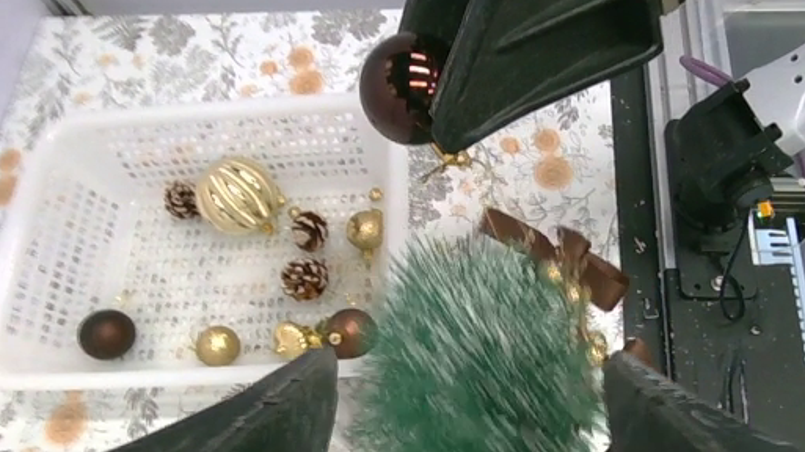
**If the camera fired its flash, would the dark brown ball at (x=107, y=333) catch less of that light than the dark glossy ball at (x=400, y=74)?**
yes

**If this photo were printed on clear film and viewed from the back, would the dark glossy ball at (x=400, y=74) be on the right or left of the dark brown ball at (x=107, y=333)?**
left

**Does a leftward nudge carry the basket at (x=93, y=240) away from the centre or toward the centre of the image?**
away from the centre

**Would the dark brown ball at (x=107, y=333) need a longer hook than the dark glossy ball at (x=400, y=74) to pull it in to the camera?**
yes

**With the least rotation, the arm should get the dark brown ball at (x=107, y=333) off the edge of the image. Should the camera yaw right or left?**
right

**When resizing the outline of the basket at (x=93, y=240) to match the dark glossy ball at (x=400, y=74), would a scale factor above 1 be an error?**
yes

